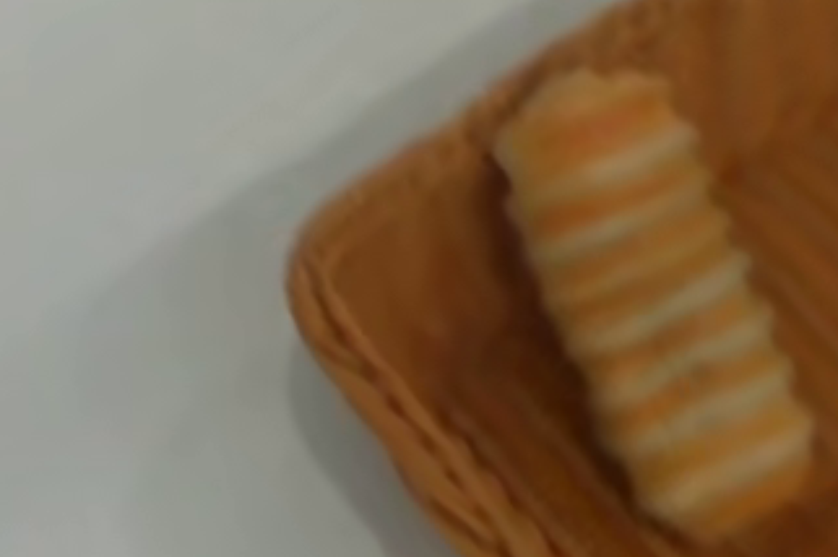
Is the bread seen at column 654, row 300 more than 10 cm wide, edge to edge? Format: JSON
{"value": false}

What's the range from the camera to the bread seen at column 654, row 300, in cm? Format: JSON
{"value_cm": 47.1}

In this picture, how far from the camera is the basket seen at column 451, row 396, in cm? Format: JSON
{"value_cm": 54.0}

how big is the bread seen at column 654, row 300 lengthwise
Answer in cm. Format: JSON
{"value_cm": 14.6}

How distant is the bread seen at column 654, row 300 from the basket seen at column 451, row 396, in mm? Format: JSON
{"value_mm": 98}

